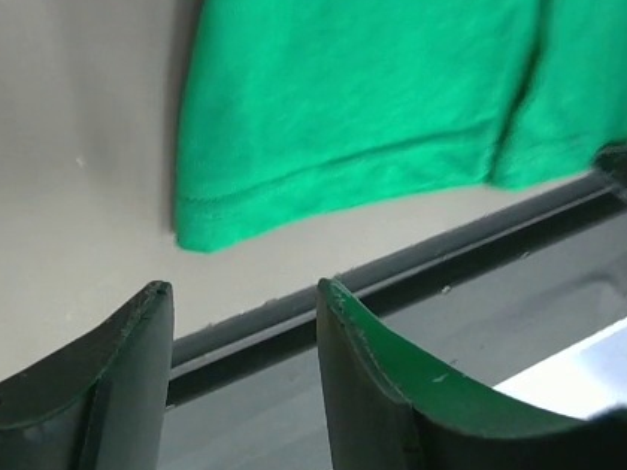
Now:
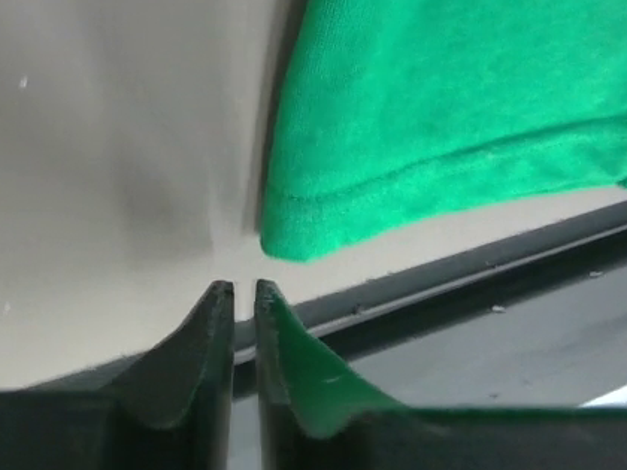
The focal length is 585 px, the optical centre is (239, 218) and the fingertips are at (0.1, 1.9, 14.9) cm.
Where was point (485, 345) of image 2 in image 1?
[442, 319]
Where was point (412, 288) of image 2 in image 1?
[376, 278]
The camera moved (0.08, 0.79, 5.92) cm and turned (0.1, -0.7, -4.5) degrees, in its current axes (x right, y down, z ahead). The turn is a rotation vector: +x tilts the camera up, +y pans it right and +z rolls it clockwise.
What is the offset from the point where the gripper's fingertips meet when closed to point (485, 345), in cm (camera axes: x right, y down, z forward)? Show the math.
Match in image 1: (442, 319)
Lens distortion: small
With the camera's turn undone = (442, 319) rotated by (-0.1, 0.7, 4.5) degrees = (441, 336)
Disparity in x = 441 − 485 = -44 px
Pixels from centre = 441 − 239 = 202 px
Depth = (focal length × move right − pixels from centre × move ahead) ÷ disparity = (585 × 0.08 − 202 × 5.92) ÷ (-44) = (46.8 − 1195.84) ÷ (-44) = -1149.04 ÷ (-44) = 26.1 cm
Right of the camera = (x − centre x) × depth ÷ focal length = (485 − 239) × 26.1 ÷ 585 = 11.0 cm
Down from the camera = (y − centre y) × depth ÷ focal length = (345 − 218) × 26.1 ÷ 585 = 5.7 cm
From the fingertips = (right, down, depth) − fingertips = (11.0, 5.7, 26.1) − (0.1, 1.9, 14.9) = (10.9, 3.8, 11.2) cm
Between the fingers? no
